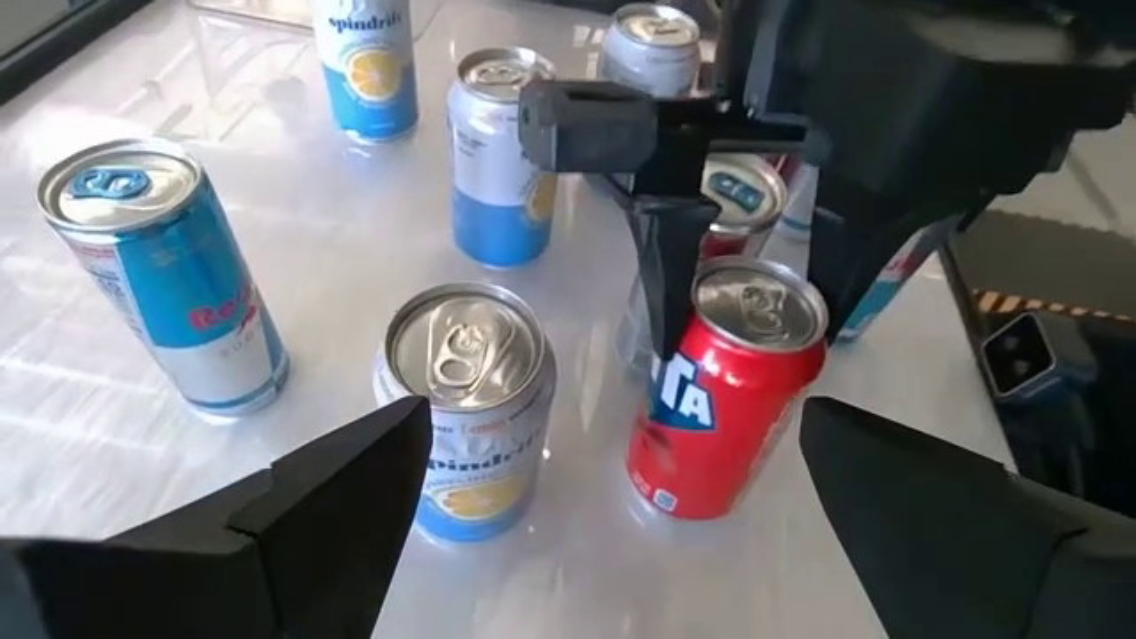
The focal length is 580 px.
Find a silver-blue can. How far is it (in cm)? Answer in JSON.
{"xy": [503, 189], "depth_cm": 32.9}
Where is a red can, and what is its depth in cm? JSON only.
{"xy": [748, 361], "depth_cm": 20.9}
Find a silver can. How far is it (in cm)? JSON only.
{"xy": [467, 357], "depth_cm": 19.9}
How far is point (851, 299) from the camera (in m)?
0.226
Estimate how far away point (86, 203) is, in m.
0.205
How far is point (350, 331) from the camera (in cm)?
34.4
